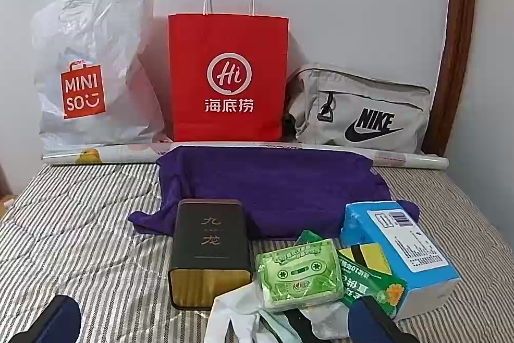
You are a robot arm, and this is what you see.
Would `dist(the grey pouch) < dist(the green tissue pack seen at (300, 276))` evaluate to true, with dist measured from the camera?
=> No
After rotating the image 180 degrees, would the grey pouch be shown lower than the green tissue pack?
=> Yes
Assuming x increases rightward, does the white plastic bag seen at (94, 90) have a larger x-coordinate than the image's centre pixel?
=> No
Photographed from the same distance, which would take up fewer pixels in the image, the white plastic bag seen at (94, 90) or the green tissue pack?
=> The green tissue pack
With a close-up lens at one fixed working distance, which of the white plastic bag seen at (94, 90) or the green tissue pack would take less scanning to image completely?
=> The green tissue pack
